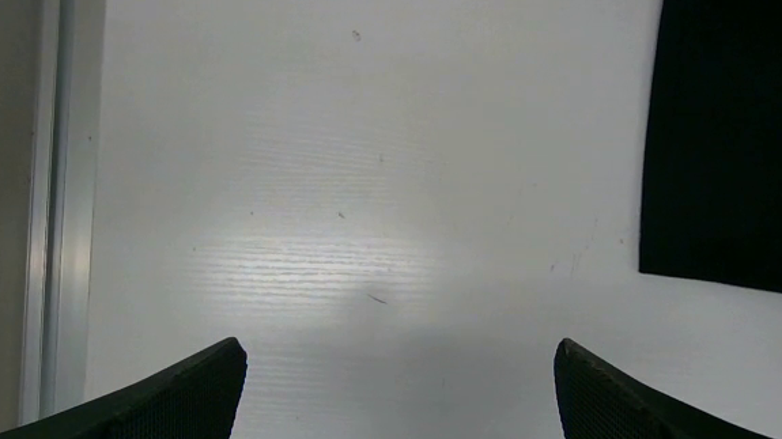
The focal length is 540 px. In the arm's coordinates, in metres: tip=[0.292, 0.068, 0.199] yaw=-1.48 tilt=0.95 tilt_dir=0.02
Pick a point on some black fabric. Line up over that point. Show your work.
Black fabric: pixel (748, 152)
Where the gripper would land: (380, 330)
Offset right in the picture ≈ 0.246 m
Offset up in the picture ≈ 0.121 m
Picture right, in the arm's axes = (cos(yaw), sin(yaw)) = (cos(-1.48), sin(-1.48)) = (0.091, -0.996)
Picture up, in the arm's axes = (-sin(yaw), cos(yaw)) = (0.996, 0.091)
Move = offset right × picture right + offset up × picture up = 0.246 × (0.091, -0.996) + 0.121 × (0.996, 0.091) = (0.143, -0.234) m
Target = tip + move = (0.292, 0.068) + (0.143, -0.234) = (0.435, -0.166) m
Distance to move = √(0.143² + (-0.234)²) = 0.274 m
Lined up already (within 0.02 m)? 0.274 ≥ 0.02, so no
